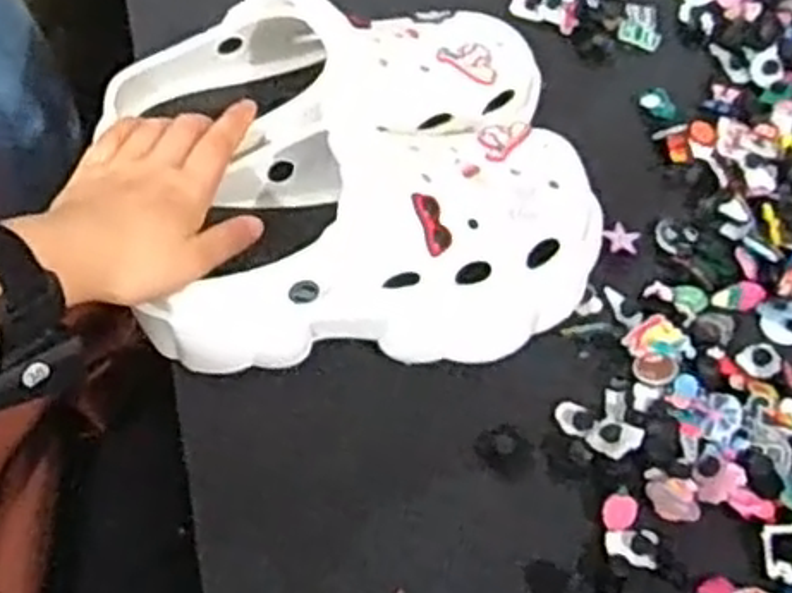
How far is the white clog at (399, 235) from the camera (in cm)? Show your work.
Edges: (141, 305), (586, 290)
True size ≈ 23.7 cm
Size in pixels = √((586 − 141)² + (305 − 290)²) = 445 px
Focal length ≈ 980 px
Depth = focal length × true size ÷ size in pixels = 980 × 23.7 ÷ 445 = 52.2 cm
